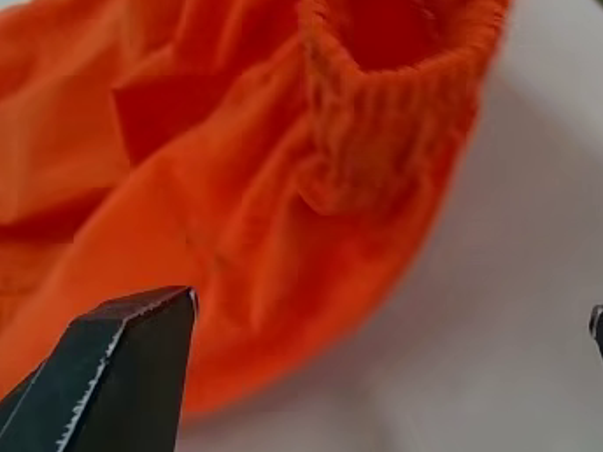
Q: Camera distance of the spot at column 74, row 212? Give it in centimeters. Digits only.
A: 24
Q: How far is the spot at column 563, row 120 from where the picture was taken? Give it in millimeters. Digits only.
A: 183
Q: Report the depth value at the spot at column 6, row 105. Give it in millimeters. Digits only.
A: 278
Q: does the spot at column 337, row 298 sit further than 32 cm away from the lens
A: No
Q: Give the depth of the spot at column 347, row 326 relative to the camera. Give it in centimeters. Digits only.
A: 16
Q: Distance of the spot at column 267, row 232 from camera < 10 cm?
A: No
